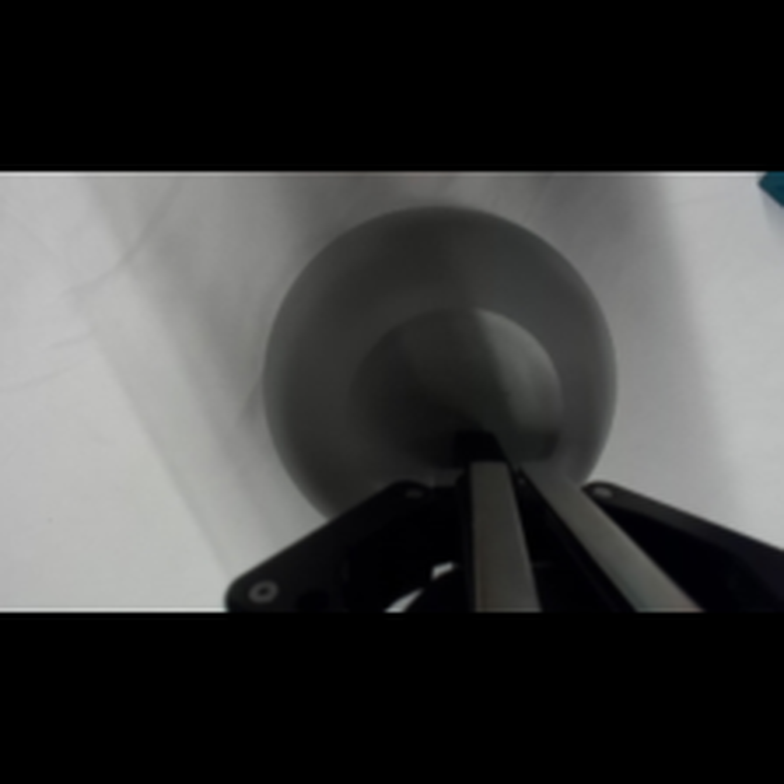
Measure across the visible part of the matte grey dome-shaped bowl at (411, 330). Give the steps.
Actual size ≈ 15.8 cm
Edge pixels: (266, 375), (606, 331)
Apparent size = √((606 - 266)² + (375 - 331)²) = 343 px
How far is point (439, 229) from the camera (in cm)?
18.8
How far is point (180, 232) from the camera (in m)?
0.205
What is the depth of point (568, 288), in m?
0.191
